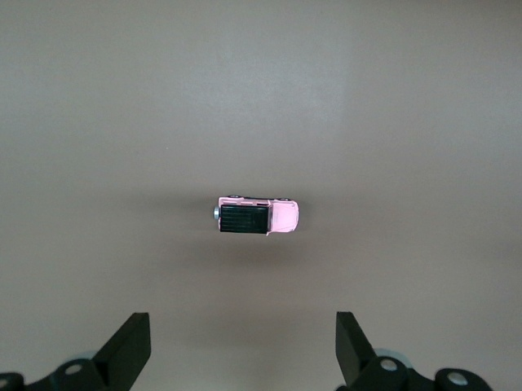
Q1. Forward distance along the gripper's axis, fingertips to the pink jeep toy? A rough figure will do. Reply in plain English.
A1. Approximately 31 cm.

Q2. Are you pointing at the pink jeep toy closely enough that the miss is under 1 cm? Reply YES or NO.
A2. NO.

